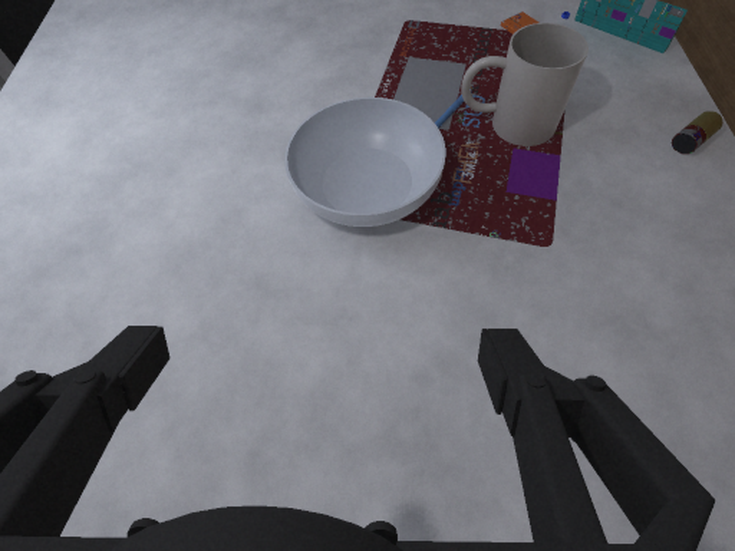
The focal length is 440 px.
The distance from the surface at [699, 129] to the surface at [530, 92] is 7.6 in.
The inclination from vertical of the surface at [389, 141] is 55 deg.
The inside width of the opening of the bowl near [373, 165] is 6.3 in.
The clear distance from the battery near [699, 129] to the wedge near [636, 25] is 5.2 in.
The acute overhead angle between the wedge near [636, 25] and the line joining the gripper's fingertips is 41 deg.
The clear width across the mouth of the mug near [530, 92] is 2.8 in.
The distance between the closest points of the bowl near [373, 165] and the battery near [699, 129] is 10.2 in.
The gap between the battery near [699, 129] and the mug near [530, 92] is 4.7 in.
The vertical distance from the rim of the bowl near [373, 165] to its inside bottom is 1.8 in.
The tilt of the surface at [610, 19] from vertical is 0 deg.
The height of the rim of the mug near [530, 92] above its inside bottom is 3.7 in.
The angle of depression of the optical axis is 60 deg.
